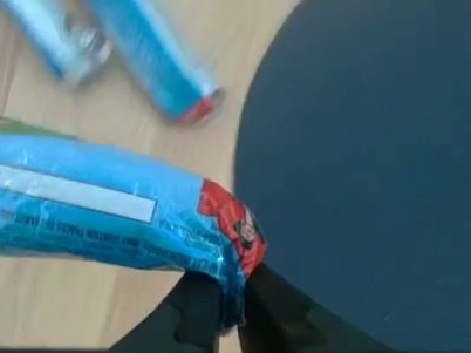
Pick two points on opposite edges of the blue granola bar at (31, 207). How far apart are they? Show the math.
Real size ≈ 3.1 cm
Edge pixels: (16, 255), (56, 133)
Apparent size = √((56 - 16)² + (255 - 133)²) = 128 px
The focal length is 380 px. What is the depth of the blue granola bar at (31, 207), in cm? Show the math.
Depth = focal length × real size / apparent size = 380 × 3.1 / 128 = 9.2 cm
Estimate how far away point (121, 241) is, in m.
0.087
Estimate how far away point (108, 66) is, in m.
0.243
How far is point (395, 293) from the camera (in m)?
0.263
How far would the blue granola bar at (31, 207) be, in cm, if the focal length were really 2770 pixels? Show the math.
Depth = focal length × real size / apparent size = 2770 × 3.1 / 128 = 67.1 cm
